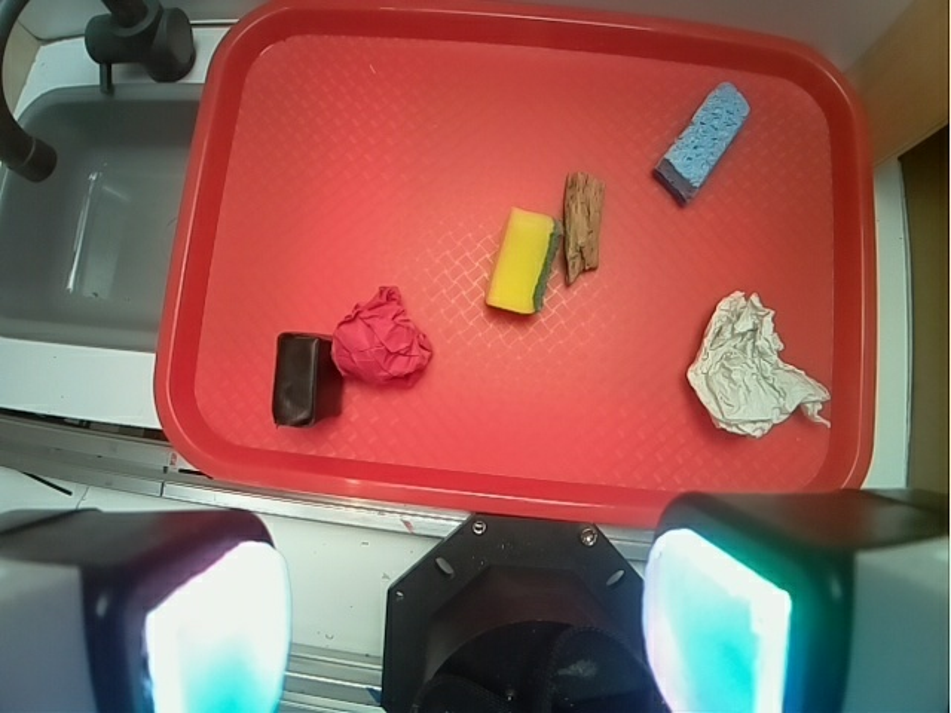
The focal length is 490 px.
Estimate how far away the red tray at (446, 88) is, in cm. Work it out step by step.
Physical size: about 40.0 cm
Opposite edges: (180, 222), (873, 298)
Apparent size = sqrt((873 - 180)^2 + (298 - 222)^2) = 697 px
Depth = focal length * physical size / apparent size = 490 * 40.0 / 697 = 28.1 cm
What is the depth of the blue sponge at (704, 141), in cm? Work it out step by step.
Physical size: about 2.6 cm
Opposite edges: (685, 127), (722, 155)
Apparent size = sqrt((722 - 685)^2 + (155 - 127)^2) = 46 px
Depth = focal length * physical size / apparent size = 490 * 2.6 / 46 = 27.7 cm
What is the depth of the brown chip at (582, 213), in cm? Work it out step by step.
Physical size: about 5.9 cm
Opposite edges: (578, 276), (585, 172)
Apparent size = sqrt((585 - 578)^2 + (276 - 172)^2) = 104 px
Depth = focal length * physical size / apparent size = 490 * 5.9 / 104 = 27.8 cm
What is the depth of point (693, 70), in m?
0.295
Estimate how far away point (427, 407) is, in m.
0.273
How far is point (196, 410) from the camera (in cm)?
27.5
